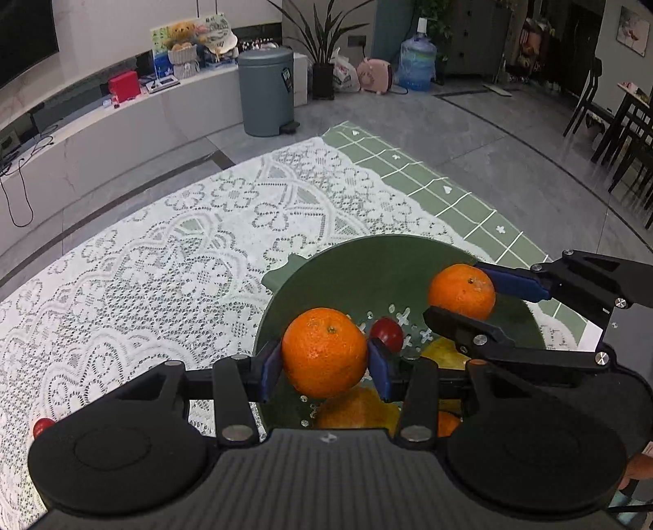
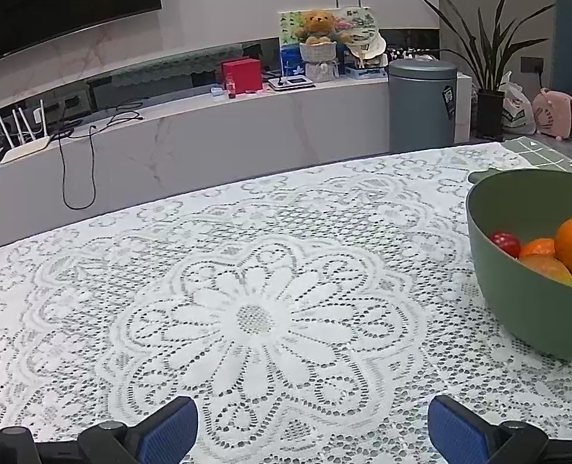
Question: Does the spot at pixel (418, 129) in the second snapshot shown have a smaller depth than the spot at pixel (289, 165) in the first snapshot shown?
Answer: No

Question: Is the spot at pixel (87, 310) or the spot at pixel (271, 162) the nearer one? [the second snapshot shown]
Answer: The spot at pixel (87, 310)

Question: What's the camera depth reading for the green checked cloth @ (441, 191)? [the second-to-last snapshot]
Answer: 40.5cm

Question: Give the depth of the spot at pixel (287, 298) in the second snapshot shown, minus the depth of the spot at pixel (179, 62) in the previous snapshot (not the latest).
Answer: -69.4cm

